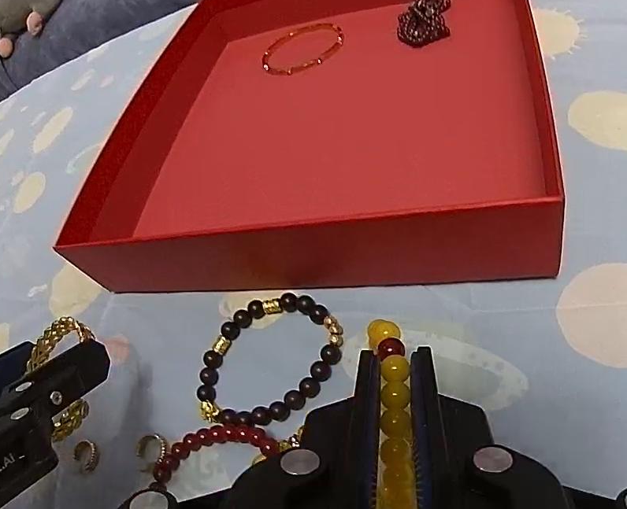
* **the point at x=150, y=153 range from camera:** 0.307m
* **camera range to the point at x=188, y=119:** 0.341m
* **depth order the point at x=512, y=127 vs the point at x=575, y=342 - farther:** The point at x=512, y=127
